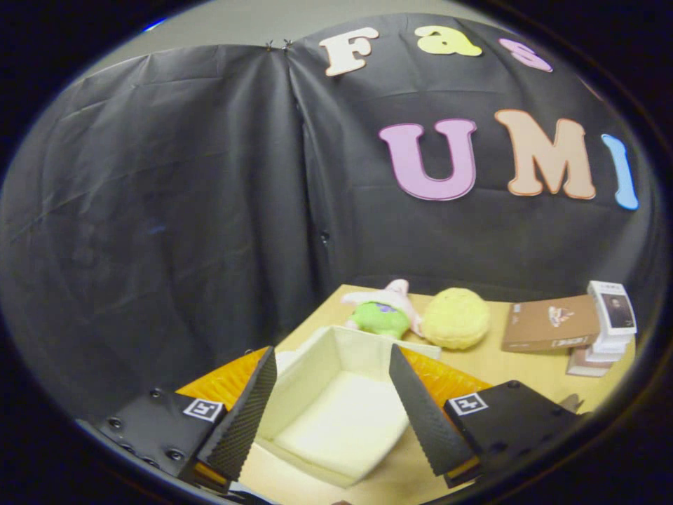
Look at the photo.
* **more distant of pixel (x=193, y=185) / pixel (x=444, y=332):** pixel (x=193, y=185)
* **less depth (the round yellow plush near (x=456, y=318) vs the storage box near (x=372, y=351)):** storage box
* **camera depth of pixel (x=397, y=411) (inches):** 11.9
